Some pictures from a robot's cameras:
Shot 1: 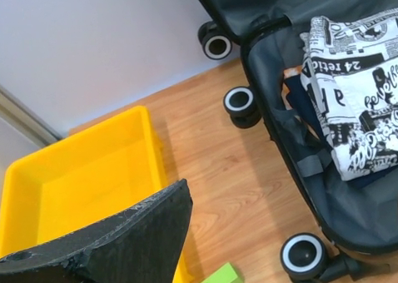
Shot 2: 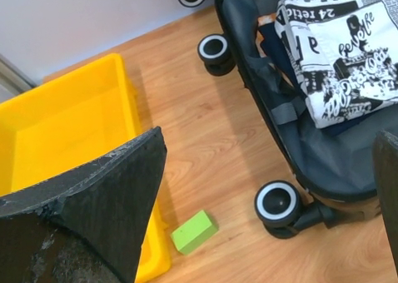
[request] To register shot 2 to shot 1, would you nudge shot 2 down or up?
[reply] down
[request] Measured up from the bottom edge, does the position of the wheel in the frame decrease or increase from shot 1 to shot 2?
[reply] increase
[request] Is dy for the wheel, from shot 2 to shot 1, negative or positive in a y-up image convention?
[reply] negative
